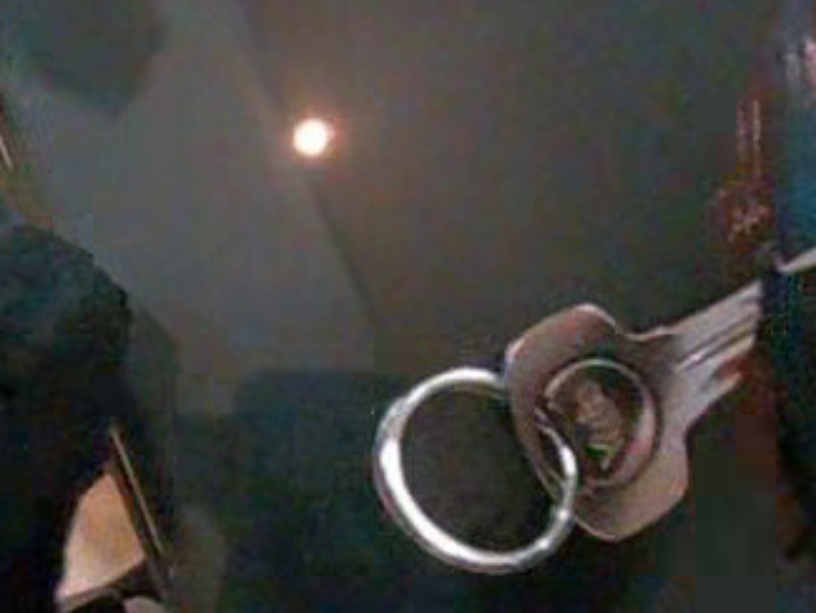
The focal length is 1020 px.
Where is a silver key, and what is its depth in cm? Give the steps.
Pixel: (616, 395)
Edges: (633, 334), (657, 520)
Apparent size = √((657 - 633)² + (520 - 334)²) = 188 px
Physical size ≈ 2.2 cm
Depth = focal length · physical size / apparent size = 1020 · 2.2 / 188 = 11.9 cm
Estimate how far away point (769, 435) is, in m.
0.126
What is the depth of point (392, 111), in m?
0.135
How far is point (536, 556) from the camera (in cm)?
12.0
